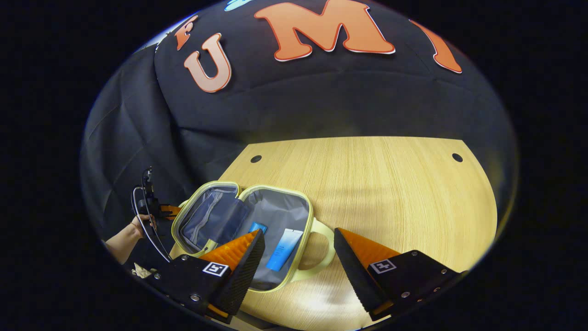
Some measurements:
- point <319, 165>/the suitcase @ <233, 218> closer to camera: suitcase @ <233, 218>
- point <383, 239> depth estimate (centimetres): 25.5
- d(the suitcase @ <233, 218>, point <383, 239>) (centimetres): 36.5
